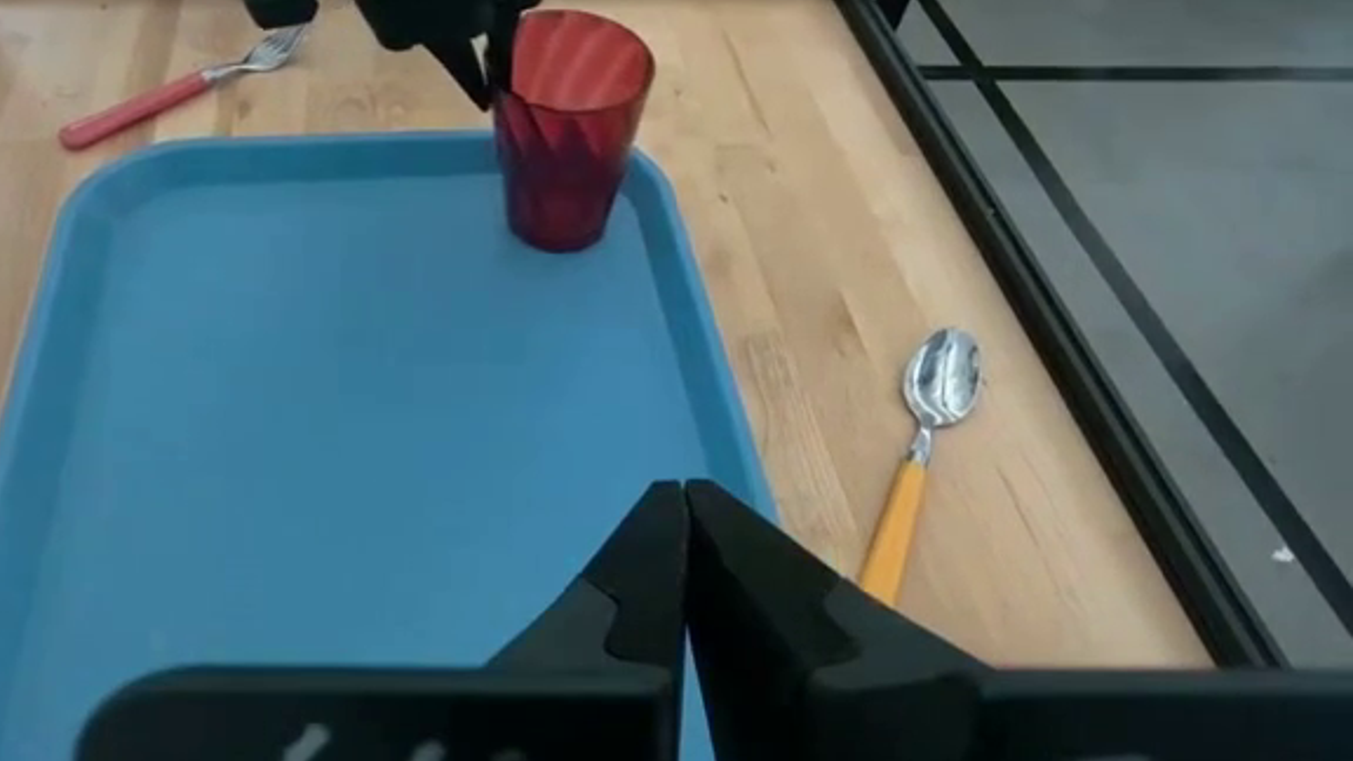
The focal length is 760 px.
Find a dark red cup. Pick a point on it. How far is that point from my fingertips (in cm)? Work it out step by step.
Where the fingertips would meet: pixel (678, 510), depth ≈ 10.9 cm
Dark red cup: pixel (567, 128), depth ≈ 36.8 cm
Forward = object depth − fingertip depth = 36.8 − 10.9 = 25.9 cm
Right of the fingertips ≈ -2.9 cm
Down from the fingertips ≈ -14.1 cm
Straight-line distance = √(forward² + right² + down²) = √(25.9² + (-2.9)² + (-14.1)²) = 29.6 cm
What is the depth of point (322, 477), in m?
0.362
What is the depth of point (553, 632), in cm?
6.3
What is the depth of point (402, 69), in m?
0.542
